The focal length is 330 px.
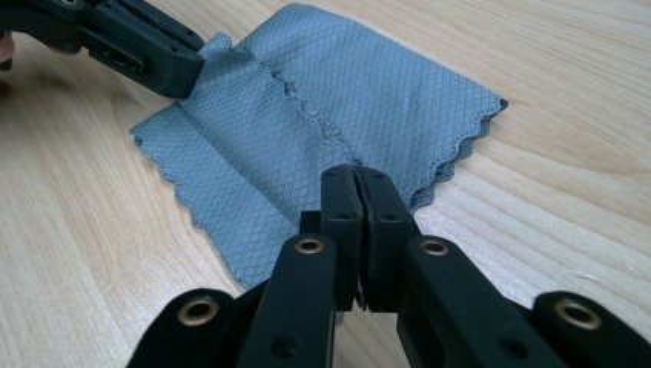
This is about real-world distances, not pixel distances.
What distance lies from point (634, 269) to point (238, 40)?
0.201m

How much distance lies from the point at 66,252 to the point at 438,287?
14.0 cm

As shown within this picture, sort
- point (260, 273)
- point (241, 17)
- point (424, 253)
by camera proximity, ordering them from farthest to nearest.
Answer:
point (241, 17)
point (260, 273)
point (424, 253)

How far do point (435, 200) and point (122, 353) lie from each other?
0.390ft

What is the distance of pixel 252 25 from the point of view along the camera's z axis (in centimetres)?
19.5

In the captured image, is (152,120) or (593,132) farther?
(152,120)

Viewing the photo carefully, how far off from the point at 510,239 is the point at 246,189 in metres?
0.095

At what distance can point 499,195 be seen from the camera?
4.84 inches

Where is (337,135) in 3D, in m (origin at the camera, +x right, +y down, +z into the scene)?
(0.005, -0.018, 0.128)

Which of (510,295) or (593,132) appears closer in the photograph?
(510,295)

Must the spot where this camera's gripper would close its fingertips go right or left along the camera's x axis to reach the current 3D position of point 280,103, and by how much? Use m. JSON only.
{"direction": "left", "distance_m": 0.027}

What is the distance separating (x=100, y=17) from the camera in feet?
0.406

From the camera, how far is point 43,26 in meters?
0.117

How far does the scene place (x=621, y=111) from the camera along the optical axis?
138 mm

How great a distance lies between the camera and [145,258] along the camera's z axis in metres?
0.124

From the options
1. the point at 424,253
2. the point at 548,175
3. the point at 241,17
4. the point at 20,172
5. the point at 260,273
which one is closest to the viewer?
the point at 424,253

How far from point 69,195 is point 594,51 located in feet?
0.814

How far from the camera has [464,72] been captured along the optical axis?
0.518ft

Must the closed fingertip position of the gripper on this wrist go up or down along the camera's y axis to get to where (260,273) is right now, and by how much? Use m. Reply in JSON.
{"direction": "down", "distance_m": 0.021}

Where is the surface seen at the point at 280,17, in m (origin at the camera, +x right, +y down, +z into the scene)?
(-0.022, -0.083, 0.166)

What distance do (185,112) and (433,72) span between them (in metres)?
0.116

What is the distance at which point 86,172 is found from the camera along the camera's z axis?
5.85 inches

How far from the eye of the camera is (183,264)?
4.76 inches

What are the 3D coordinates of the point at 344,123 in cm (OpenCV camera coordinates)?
(0.8, -2.5, 14.0)

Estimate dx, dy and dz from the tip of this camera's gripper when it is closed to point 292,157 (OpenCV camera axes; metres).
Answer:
(-0.020, -0.016, 0.003)

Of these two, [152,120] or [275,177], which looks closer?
[275,177]

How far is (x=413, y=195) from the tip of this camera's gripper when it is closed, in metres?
0.026
